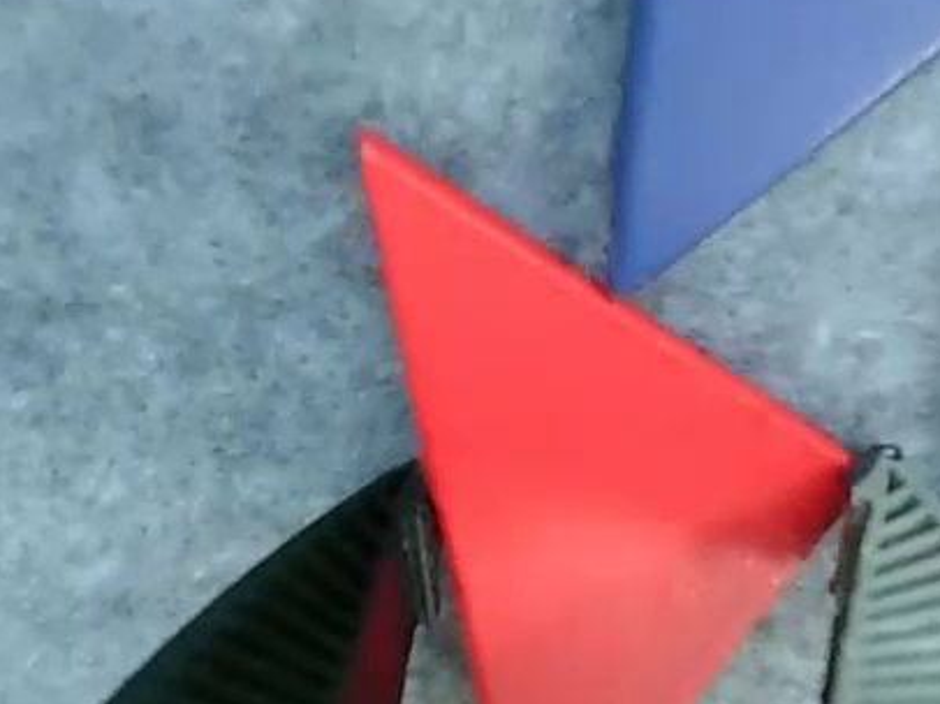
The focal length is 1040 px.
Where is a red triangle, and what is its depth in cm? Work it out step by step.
Location: (630, 499)
Opposite edges: (440, 514), (815, 430)
Size in the image = √((815 − 440)² + (514 − 430)²) = 384 px
True size ≈ 4.2 cm
Depth = focal length × true size ÷ size in the image = 1040 × 4.2 ÷ 384 = 11.4 cm
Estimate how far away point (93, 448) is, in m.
0.121
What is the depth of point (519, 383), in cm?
10.6
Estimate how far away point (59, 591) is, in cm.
13.1
